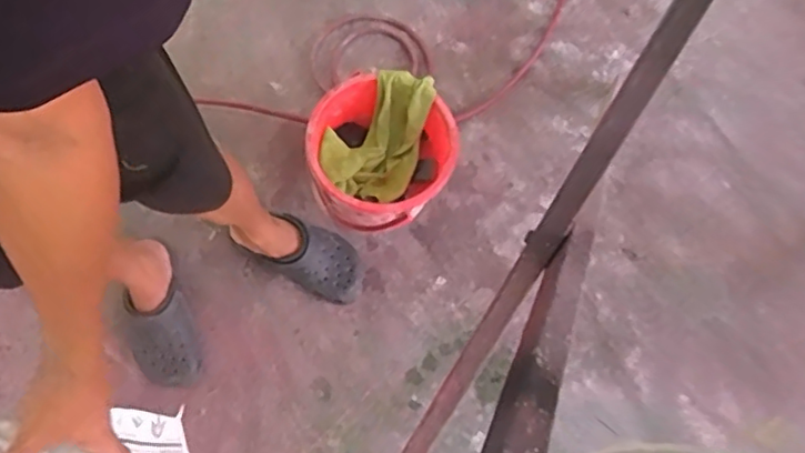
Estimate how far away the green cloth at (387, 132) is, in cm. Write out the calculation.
Opposite edges: (394, 69), (360, 199)
Actual size ≈ 22.9 cm
Size in pixels = √((394 − 360)² + (199 − 69)²) = 134 px
Focal length ≈ 670 px
Depth = focal length × actual size / size in pixels = 670 × 22.9 / 134 = 114.5 cm
